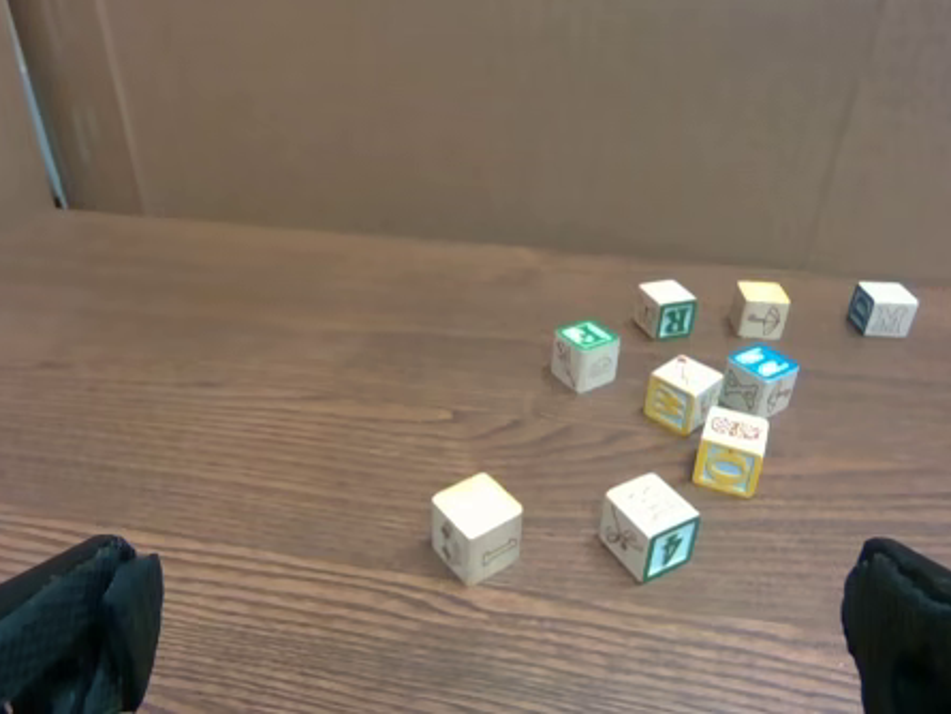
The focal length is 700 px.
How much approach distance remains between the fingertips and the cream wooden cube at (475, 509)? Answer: 16.2 cm
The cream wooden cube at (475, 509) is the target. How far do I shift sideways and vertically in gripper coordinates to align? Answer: right: 0.1 cm, then down: 12.7 cm
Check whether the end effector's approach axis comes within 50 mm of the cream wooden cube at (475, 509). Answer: no
